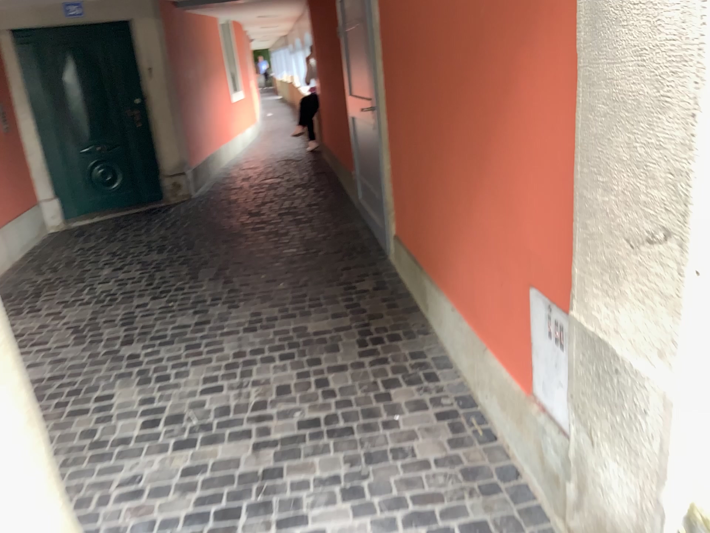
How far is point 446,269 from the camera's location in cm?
264

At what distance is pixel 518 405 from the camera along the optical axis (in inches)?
78.3

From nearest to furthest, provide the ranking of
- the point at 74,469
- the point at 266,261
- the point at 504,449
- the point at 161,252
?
the point at 504,449
the point at 74,469
the point at 266,261
the point at 161,252

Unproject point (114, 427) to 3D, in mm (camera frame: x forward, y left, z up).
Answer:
(2582, 1026, -701)

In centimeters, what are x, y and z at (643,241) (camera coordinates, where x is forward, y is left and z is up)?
(114, -57, 5)

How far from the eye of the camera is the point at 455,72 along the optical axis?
215cm

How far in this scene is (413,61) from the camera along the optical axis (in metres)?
2.66

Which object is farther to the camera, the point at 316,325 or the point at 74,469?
the point at 316,325

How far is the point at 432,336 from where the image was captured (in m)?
3.03

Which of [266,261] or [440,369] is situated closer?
[440,369]

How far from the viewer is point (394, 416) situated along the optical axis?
2469 millimetres

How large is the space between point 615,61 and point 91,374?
2.81 meters

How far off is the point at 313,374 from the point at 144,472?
2.88 ft

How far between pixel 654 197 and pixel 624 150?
0.40 ft

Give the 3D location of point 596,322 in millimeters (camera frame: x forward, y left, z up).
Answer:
(1352, -566, -126)

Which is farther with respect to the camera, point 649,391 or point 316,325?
point 316,325

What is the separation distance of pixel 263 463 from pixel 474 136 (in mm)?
1445

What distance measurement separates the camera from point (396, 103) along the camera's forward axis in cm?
308

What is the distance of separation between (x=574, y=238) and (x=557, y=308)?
0.86ft

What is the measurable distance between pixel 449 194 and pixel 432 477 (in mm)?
1112

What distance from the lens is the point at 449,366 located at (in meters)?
2.77

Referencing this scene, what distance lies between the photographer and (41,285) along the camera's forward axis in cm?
443

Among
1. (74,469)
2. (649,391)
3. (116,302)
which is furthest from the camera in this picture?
(116,302)
